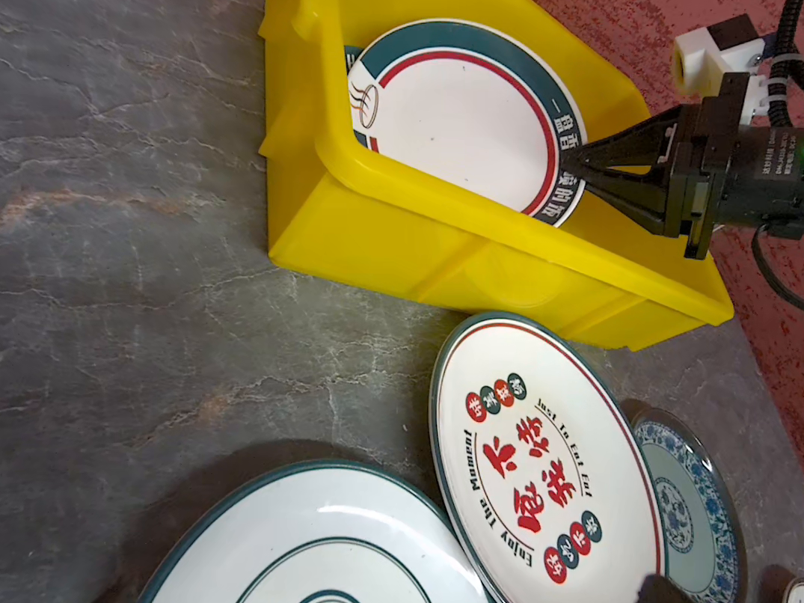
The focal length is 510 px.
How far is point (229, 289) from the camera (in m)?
0.260
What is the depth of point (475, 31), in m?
0.381
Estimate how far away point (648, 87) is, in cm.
59.7
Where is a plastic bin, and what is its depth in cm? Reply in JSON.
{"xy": [371, 224], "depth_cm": 24.9}
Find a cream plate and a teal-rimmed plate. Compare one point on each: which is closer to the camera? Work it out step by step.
Cream plate: at (545, 485), depth ≈ 32.3 cm
Teal-rimmed plate: at (461, 105), depth ≈ 37.1 cm
Depths: 32.3 < 37.1
Closer to the camera: cream plate
